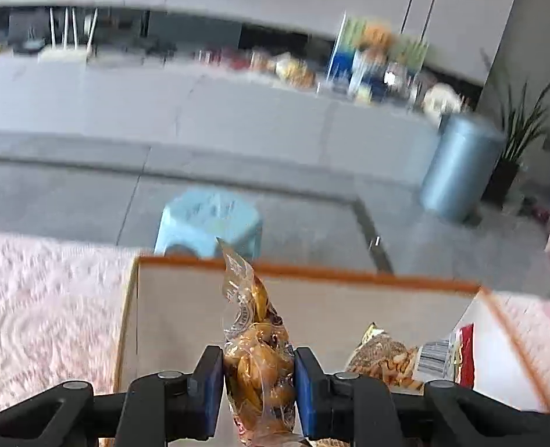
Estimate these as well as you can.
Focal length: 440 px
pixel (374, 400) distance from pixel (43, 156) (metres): 1.55
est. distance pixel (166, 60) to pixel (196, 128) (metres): 0.29
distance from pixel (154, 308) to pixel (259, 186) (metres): 1.20
